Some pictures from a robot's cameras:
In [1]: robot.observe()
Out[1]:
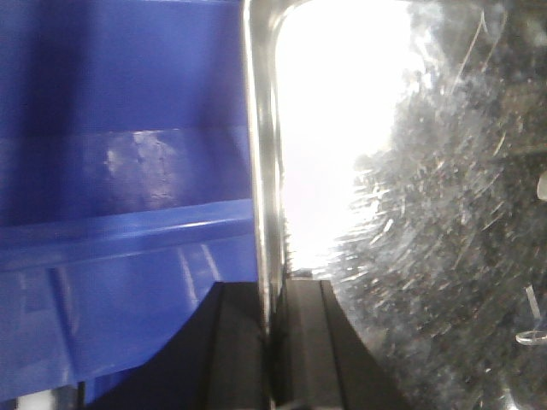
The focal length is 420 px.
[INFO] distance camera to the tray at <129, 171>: 19 inches
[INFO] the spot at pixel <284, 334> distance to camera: 4 inches
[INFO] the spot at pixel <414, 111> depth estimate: 7 inches
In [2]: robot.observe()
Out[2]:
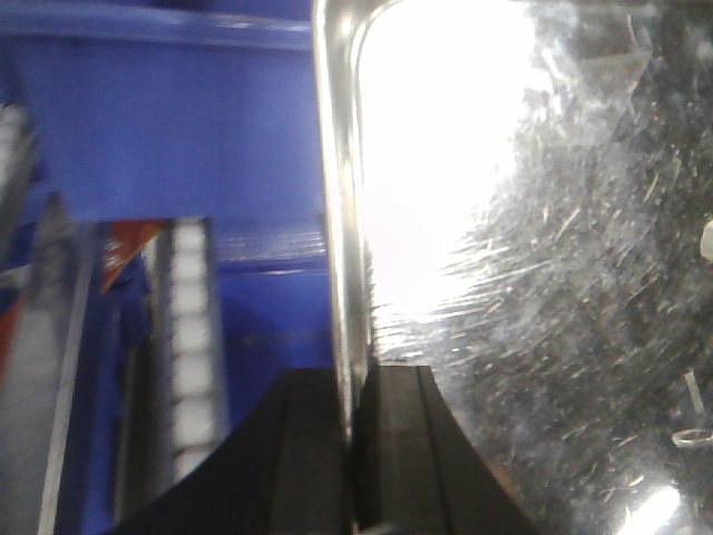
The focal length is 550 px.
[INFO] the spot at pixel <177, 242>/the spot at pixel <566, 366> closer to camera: The spot at pixel <566, 366>
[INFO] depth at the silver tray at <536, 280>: 7 inches
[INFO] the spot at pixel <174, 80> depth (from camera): 15 inches
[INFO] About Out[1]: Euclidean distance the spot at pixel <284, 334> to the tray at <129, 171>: 16 inches
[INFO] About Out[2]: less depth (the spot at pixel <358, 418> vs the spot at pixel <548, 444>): The spot at pixel <358, 418>
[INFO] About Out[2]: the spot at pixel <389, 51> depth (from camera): 6 inches
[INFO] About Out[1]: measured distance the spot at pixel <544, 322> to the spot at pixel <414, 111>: 5 inches
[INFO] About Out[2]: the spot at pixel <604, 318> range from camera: 7 inches
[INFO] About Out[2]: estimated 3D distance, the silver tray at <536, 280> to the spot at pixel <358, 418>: 4 inches
